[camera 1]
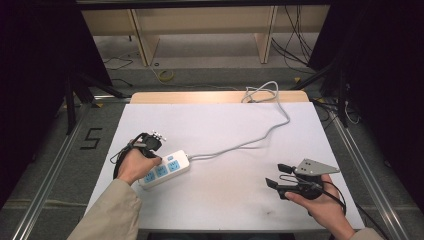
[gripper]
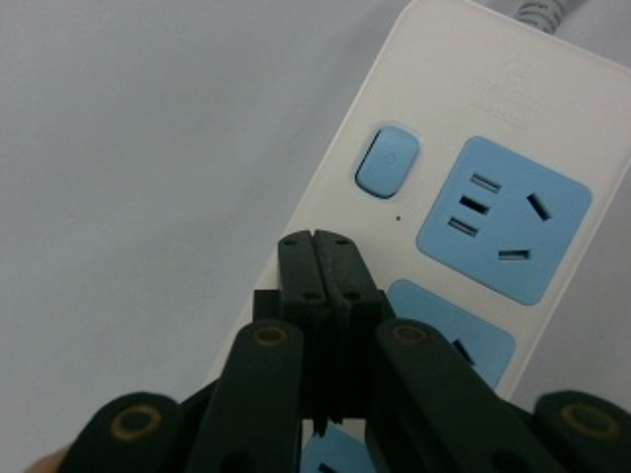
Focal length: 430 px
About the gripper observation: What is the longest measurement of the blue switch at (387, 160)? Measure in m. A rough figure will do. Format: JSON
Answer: {"estimate_m": 0.02}
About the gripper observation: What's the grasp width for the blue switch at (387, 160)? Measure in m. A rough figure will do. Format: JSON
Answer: {"estimate_m": 0.01}
